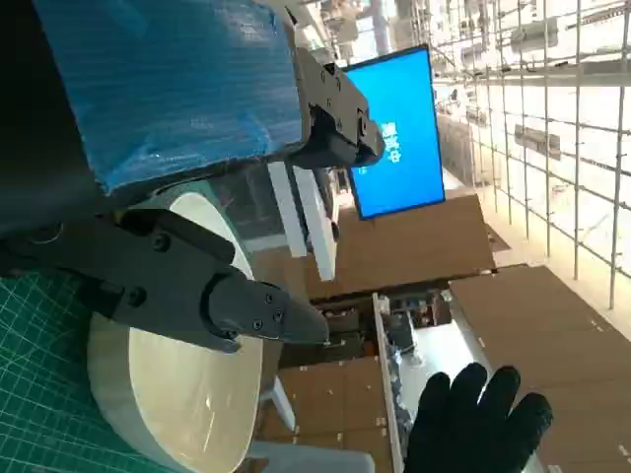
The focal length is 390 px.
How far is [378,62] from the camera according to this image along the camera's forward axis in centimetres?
129.1

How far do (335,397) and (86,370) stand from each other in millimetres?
2517

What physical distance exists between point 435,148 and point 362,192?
317 mm

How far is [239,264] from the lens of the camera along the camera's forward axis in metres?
0.456

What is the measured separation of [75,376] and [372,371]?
2.685m

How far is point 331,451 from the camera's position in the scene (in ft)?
3.468

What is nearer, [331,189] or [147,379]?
[147,379]

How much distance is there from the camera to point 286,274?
3623mm

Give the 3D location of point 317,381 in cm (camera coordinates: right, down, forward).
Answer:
(2.7, 100.9, 272.5)

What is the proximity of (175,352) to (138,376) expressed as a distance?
0.064 metres

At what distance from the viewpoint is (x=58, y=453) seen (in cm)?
22.5

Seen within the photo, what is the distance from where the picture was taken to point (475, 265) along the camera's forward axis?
11.407ft

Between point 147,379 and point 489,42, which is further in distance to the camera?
point 489,42

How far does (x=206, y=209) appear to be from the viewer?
39.2 cm

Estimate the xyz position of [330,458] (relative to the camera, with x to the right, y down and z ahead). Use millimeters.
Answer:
(45, 591, 1032)

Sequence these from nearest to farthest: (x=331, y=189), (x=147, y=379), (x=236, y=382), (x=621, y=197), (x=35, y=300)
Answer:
(x=35, y=300) < (x=147, y=379) < (x=236, y=382) < (x=331, y=189) < (x=621, y=197)

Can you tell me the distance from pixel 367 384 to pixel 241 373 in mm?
2375

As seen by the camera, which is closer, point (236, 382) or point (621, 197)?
point (236, 382)

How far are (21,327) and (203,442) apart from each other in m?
0.205

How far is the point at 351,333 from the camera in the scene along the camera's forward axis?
10.589 ft

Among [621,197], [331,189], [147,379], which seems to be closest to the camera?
[147,379]

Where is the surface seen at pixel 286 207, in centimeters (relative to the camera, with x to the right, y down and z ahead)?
(-9.8, -11.2, 137.5)

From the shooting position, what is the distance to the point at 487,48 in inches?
169.66
